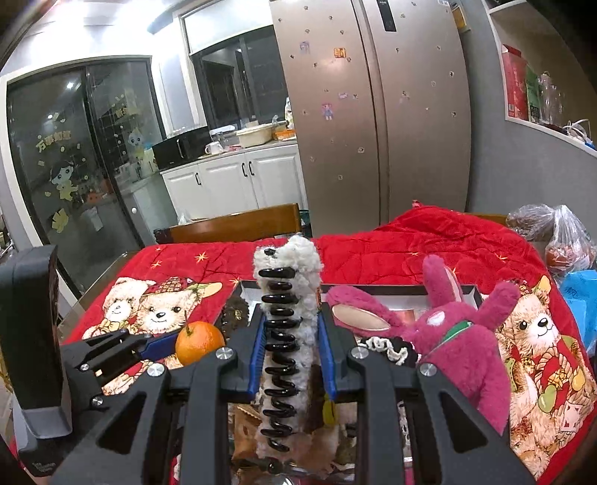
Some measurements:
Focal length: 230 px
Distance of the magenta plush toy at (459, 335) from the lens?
126 millimetres

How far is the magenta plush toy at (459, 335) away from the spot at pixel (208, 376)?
164 millimetres

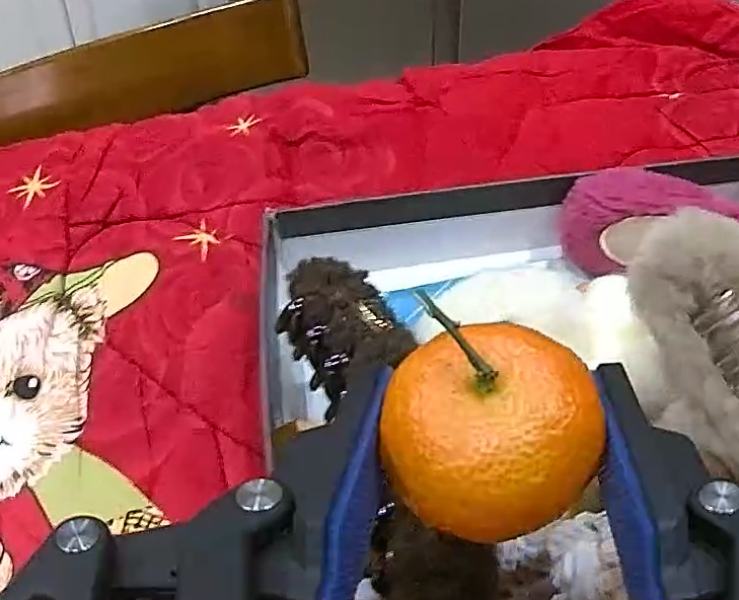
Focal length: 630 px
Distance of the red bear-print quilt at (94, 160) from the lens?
335 millimetres

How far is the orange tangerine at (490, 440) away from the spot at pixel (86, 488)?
178 millimetres

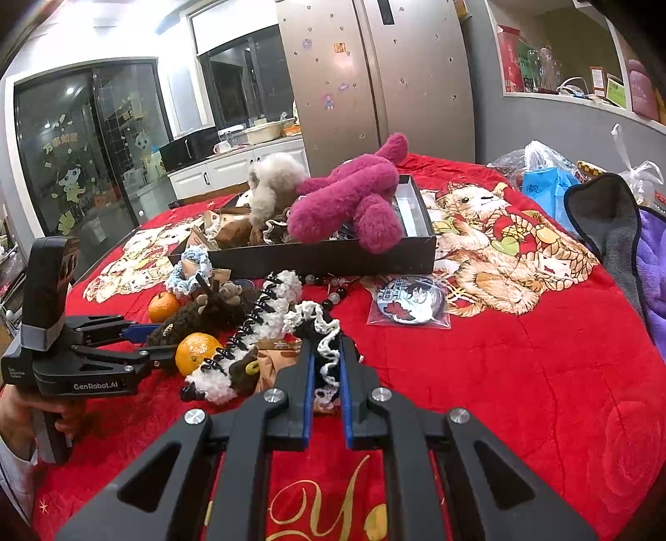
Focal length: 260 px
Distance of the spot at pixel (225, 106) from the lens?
1862 millimetres

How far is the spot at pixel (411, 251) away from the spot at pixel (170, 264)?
351 millimetres

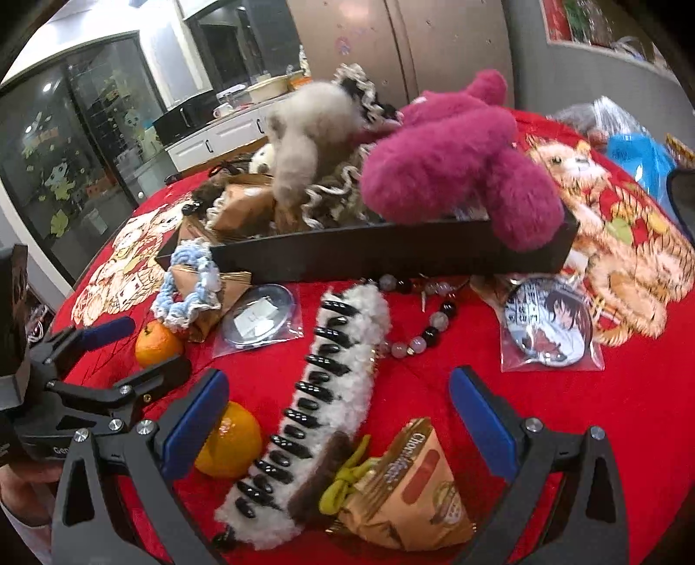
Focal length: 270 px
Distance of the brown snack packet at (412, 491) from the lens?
63 millimetres

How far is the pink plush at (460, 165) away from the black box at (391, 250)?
67 millimetres

